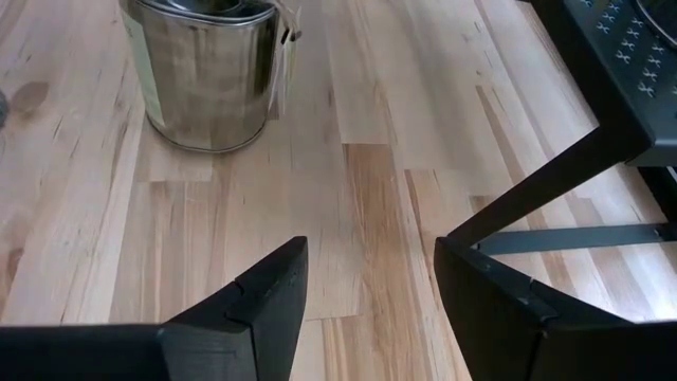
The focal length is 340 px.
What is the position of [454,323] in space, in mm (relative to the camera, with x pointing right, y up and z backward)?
(30, -35, -91)

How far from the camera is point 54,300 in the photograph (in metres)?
0.17

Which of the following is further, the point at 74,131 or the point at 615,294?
the point at 615,294

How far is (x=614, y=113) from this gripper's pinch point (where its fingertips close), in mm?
95

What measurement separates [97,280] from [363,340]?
0.14 metres

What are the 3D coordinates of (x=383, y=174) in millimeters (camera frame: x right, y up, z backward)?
(29, 13, -246)

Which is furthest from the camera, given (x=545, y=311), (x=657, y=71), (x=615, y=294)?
(x=615, y=294)

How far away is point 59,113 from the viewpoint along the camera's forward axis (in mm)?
213

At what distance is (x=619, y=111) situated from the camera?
0.11 m

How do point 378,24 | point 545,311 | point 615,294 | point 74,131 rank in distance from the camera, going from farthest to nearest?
point 378,24, point 615,294, point 74,131, point 545,311

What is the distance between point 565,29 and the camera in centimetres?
13.5

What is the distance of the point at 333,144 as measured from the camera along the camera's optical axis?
9.80 inches

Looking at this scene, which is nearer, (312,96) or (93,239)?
(93,239)

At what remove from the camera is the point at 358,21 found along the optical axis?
0.32 metres

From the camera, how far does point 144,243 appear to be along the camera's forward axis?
0.619 ft

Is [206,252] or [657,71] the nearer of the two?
[657,71]

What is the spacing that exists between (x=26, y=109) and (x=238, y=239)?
0.16 meters

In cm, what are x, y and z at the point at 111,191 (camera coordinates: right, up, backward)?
(-13.6, 0.1, -19.8)

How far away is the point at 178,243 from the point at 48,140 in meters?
0.10

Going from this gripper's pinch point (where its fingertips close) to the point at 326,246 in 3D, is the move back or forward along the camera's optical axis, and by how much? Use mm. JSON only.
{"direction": "forward", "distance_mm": 103}

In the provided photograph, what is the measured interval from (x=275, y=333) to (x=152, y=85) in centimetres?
16.7

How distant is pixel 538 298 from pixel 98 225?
0.21 m

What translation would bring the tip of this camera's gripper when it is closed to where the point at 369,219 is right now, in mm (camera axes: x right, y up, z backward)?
(7, 0, -118)

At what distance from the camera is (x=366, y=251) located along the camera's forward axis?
21.6 centimetres

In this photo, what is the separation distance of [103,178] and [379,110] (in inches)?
7.70

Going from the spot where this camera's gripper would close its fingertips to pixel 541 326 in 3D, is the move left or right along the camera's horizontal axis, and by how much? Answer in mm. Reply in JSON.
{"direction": "right", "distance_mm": 23}

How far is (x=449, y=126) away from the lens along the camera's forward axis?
0.28m
